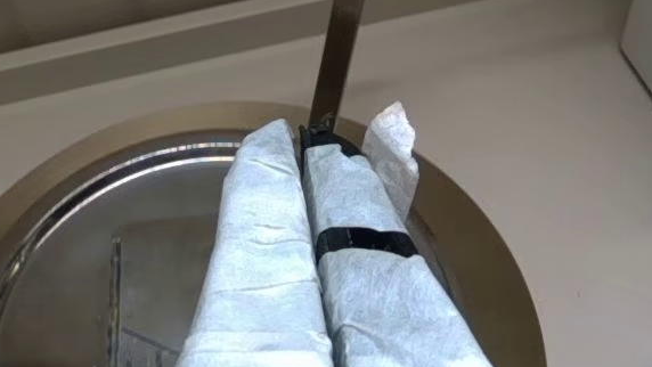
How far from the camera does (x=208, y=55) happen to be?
0.475m

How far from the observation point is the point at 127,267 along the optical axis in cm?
38.7

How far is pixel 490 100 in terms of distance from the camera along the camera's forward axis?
45.9cm

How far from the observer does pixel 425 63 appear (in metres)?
0.478

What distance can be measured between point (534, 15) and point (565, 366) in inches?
9.48

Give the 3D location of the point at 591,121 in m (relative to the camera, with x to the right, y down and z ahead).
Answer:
(0.153, -0.036, 0.450)

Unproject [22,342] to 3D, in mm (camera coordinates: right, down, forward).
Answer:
(-156, 82, 362)

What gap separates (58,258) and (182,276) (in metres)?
0.071

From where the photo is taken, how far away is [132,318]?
0.371m

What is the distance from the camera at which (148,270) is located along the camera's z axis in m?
0.387

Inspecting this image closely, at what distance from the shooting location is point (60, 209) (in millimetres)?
403

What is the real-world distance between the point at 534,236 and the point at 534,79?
11.3 cm

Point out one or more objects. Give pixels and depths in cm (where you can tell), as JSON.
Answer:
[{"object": "lid", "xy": [54, 337], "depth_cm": 36.4}, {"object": "rod", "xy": [343, 31]}]

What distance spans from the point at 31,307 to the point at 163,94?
6.29 inches

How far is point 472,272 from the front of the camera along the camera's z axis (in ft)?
1.236
